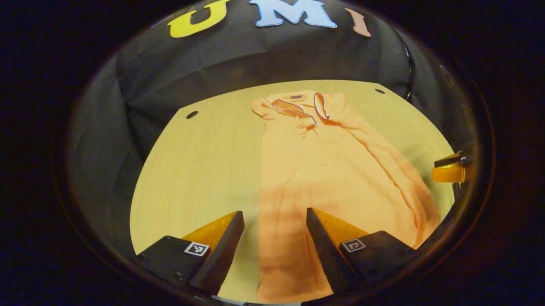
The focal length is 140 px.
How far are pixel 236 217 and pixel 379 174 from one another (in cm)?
24.4

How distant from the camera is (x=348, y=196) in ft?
0.583

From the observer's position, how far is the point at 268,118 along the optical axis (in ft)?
1.102

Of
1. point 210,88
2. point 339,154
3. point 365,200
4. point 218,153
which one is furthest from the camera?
point 210,88

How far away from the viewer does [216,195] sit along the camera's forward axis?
0.712 ft

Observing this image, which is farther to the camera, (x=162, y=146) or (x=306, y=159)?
(x=162, y=146)

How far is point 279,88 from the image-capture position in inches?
20.90

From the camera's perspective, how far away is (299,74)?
548 mm

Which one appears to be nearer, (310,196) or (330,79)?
(310,196)

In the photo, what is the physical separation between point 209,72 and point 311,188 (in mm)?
677

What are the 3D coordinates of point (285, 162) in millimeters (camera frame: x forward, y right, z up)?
(240, 22, -13)

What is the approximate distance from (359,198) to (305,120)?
22.6 centimetres

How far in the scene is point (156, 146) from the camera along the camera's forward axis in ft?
1.200

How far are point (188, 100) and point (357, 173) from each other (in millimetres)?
787

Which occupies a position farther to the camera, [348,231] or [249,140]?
[249,140]

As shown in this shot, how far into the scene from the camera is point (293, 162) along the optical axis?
237 millimetres

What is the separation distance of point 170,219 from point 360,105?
63.6 cm

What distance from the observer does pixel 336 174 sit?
0.208 meters

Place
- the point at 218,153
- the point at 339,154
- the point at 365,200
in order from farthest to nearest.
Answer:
1. the point at 218,153
2. the point at 339,154
3. the point at 365,200

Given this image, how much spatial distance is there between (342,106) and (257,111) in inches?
9.83

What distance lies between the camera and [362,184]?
18.6 cm

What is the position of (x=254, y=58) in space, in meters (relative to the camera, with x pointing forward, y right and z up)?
(0.458, -0.080, 0.502)

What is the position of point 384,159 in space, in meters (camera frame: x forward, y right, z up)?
(0.206, 0.223, -0.007)
